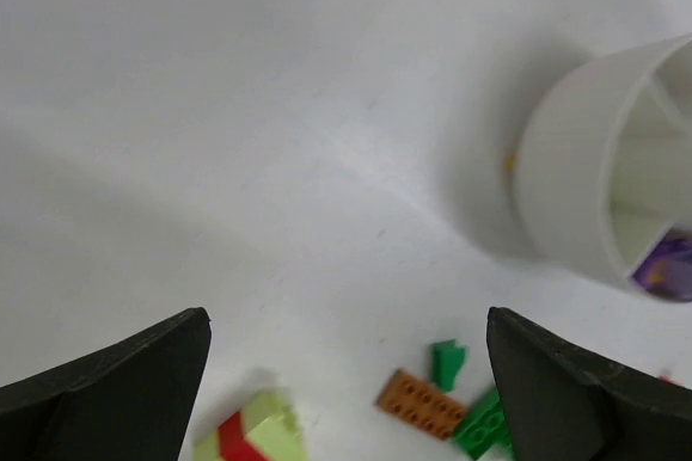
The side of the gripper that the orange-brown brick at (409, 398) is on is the right.
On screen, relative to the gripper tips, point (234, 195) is higher.
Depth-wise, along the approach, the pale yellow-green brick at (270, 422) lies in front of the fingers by 0.8 inches.
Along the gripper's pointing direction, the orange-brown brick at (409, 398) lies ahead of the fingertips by 2.1 inches.
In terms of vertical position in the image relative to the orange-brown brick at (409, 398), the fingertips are further up.
